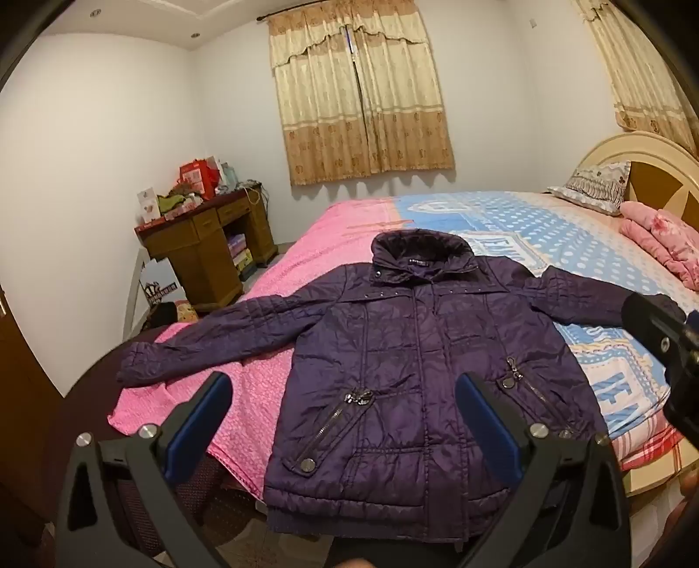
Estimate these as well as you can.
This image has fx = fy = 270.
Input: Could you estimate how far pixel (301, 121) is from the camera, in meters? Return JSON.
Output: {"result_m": 1.852}
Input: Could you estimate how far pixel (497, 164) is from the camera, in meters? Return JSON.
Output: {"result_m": 1.796}
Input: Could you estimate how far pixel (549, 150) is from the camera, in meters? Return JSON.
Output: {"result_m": 1.502}
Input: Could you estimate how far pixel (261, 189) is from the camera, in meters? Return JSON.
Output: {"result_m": 2.187}
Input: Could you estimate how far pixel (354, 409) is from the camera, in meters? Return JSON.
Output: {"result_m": 0.286}
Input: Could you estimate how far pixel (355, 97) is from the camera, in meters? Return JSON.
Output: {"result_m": 1.710}
